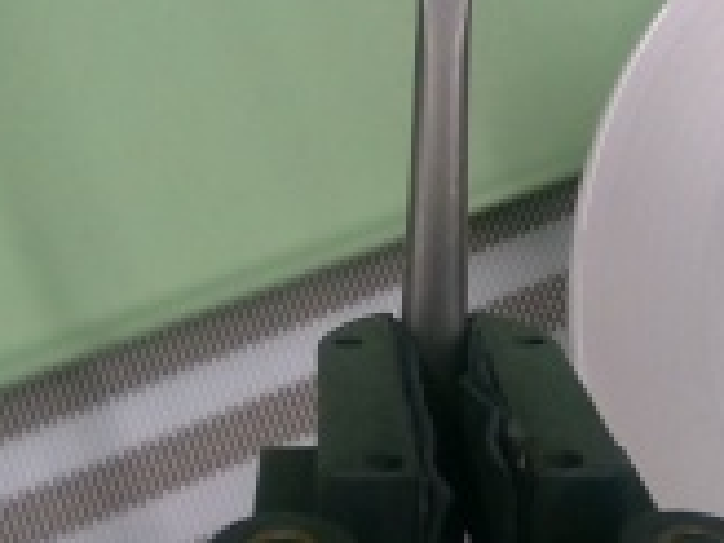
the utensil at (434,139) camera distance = 10 cm
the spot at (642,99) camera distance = 19 cm
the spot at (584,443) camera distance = 8 cm
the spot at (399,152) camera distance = 22 cm
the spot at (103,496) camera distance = 19 cm
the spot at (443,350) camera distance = 10 cm
